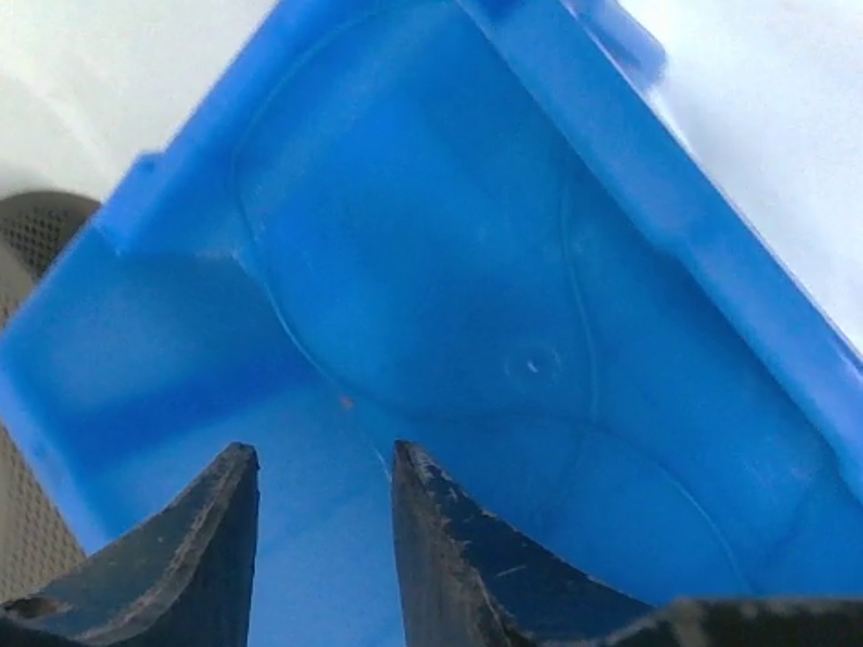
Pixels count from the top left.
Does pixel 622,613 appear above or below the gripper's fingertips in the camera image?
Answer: Pixel 622,613 appears below the gripper's fingertips in the camera image.
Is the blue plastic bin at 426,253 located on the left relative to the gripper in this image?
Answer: no
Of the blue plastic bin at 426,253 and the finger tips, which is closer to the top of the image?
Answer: The blue plastic bin at 426,253 is nearer the top of the image than the finger tips.
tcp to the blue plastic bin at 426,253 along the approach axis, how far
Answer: That'd be 10.2 centimetres.
